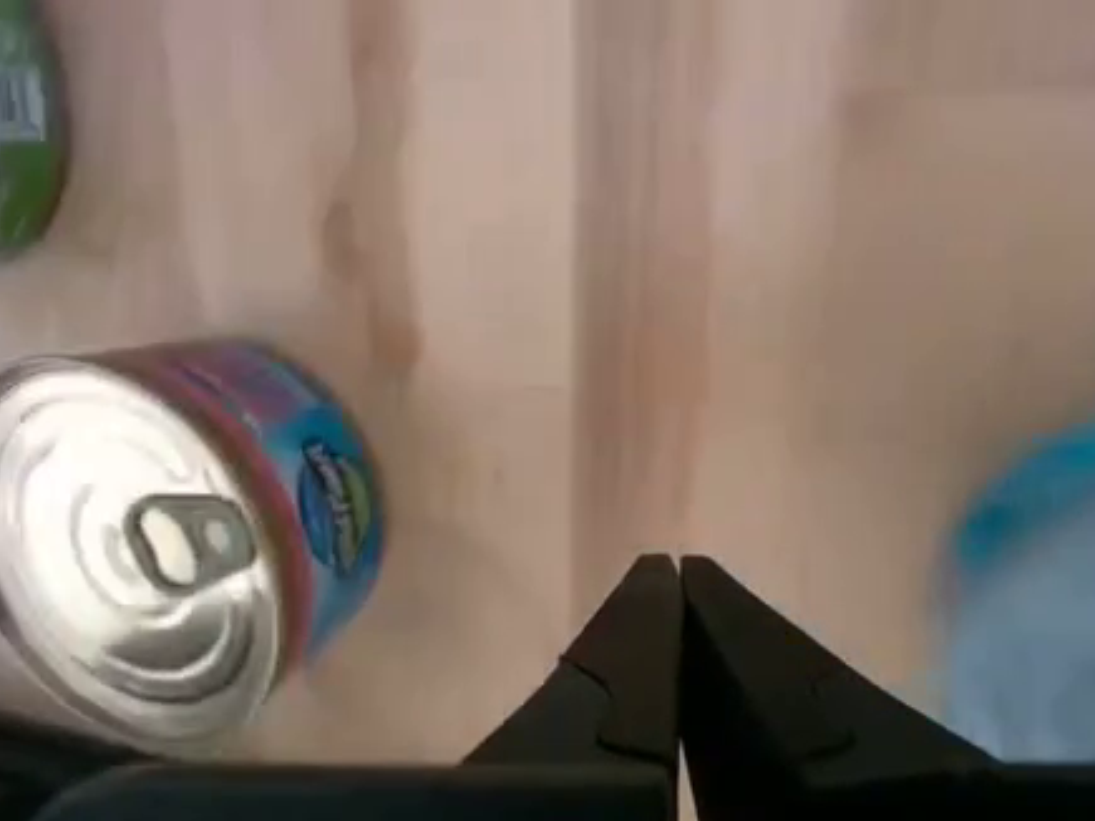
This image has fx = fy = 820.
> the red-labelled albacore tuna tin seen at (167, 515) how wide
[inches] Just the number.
3.3
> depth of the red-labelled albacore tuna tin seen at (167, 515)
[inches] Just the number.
6.5
